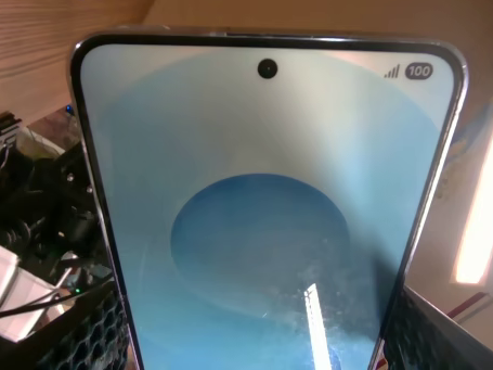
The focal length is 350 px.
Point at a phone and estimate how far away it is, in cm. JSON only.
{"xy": [266, 138], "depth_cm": 6.8}
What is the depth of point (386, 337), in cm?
9.2
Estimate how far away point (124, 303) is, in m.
0.089
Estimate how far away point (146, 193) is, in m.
0.074
